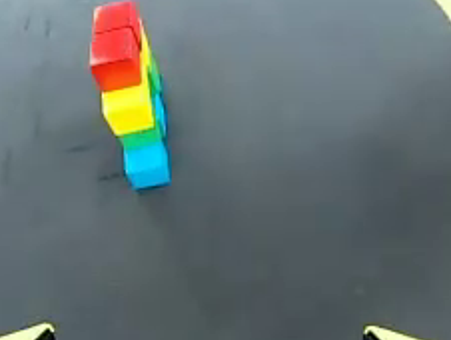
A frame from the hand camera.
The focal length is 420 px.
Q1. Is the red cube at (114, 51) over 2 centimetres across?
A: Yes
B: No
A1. A

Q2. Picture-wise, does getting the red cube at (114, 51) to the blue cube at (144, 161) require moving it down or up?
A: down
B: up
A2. A

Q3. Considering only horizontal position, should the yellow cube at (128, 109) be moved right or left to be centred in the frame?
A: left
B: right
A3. B

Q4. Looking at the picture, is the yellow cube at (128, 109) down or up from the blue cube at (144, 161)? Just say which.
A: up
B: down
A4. A

